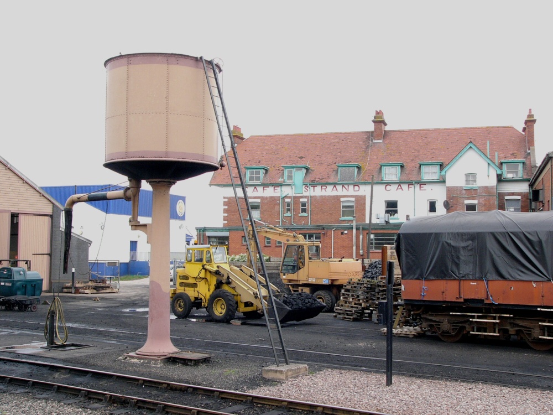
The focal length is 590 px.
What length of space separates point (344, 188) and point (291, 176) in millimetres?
4671

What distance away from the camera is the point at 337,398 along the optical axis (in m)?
9.81

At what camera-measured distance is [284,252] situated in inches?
1045

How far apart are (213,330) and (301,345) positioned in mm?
4093

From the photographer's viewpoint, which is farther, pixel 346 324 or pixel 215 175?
pixel 215 175

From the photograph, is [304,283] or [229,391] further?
[304,283]

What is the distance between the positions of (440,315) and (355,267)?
9.79 metres

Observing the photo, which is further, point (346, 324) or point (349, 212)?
point (349, 212)

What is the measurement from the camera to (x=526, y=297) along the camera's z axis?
15.3 meters

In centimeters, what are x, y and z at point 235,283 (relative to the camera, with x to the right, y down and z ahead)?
(-146, 269, 2100)

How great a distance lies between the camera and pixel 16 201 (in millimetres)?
31875

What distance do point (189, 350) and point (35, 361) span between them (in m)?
3.55

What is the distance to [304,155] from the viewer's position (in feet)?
167

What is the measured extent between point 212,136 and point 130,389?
18.8ft

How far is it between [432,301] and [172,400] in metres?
9.18

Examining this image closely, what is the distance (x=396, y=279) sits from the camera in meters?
21.5

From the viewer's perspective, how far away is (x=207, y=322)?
21328 millimetres

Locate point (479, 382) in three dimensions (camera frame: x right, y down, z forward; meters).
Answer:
(3.81, 3.27, 11.14)

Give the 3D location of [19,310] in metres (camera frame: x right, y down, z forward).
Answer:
(-10.79, 4.31, 24.97)

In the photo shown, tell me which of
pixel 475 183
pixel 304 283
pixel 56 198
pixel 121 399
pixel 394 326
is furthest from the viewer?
pixel 56 198

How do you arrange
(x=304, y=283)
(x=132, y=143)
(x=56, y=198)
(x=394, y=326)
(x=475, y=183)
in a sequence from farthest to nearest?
(x=56, y=198), (x=475, y=183), (x=304, y=283), (x=394, y=326), (x=132, y=143)

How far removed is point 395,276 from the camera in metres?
21.9

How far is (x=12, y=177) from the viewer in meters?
31.7
